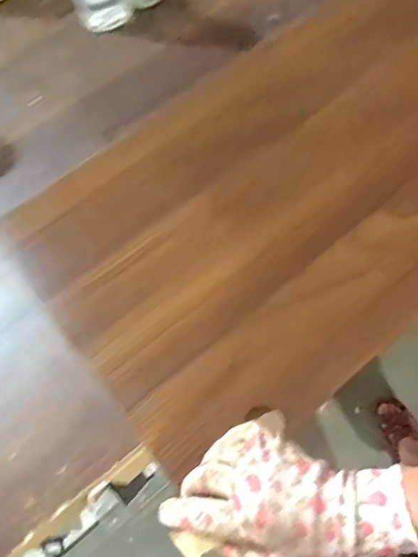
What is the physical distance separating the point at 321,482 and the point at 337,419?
91.9cm

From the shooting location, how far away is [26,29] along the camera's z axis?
2.160 feet

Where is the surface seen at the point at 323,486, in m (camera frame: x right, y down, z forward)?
(0.082, 0.149, 0.335)

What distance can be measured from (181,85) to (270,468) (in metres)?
0.49

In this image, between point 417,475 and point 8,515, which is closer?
point 417,475

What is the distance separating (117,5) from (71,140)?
0.629 ft

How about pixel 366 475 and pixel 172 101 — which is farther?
pixel 172 101

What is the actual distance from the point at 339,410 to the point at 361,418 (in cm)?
5.5

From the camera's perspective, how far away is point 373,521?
12.34 inches

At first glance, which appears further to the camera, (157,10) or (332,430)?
(332,430)

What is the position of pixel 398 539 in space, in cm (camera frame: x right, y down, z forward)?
(12.5, 17.3, 30.7)

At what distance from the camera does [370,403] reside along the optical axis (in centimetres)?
119.0

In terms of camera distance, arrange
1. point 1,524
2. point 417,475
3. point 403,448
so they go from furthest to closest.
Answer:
1. point 403,448
2. point 1,524
3. point 417,475

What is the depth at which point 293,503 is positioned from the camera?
0.32m

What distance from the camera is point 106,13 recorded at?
0.64 metres

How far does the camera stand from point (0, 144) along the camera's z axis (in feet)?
1.96

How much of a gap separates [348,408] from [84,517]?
26.78 inches

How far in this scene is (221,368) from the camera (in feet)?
4.43

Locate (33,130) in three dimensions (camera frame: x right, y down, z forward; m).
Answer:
(-0.217, -0.183, 0.608)

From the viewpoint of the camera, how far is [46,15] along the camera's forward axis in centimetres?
66.6

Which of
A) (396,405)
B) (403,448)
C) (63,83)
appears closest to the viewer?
(63,83)

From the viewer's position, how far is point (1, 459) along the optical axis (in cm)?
43.5

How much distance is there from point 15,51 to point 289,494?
24.76 inches
